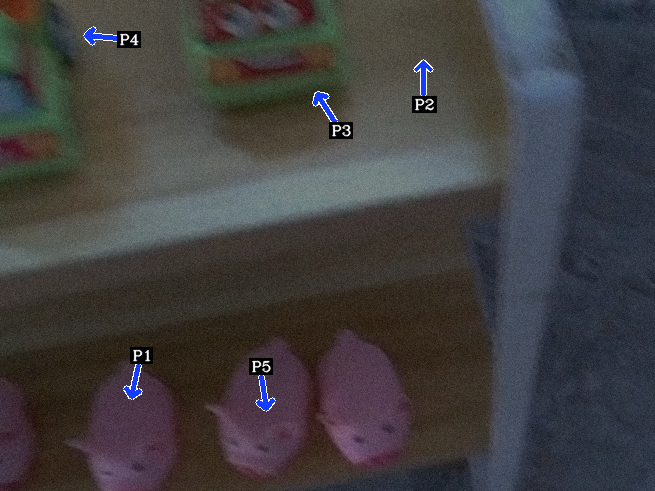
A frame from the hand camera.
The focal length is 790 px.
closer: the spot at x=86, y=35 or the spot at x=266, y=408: The spot at x=86, y=35
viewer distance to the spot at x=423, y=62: 16.8 centimetres
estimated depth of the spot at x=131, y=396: 30.3 centimetres
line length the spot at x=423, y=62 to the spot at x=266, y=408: 16.3 centimetres
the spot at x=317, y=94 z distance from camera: 16.8 centimetres
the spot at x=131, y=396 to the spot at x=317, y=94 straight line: 17.7 centimetres
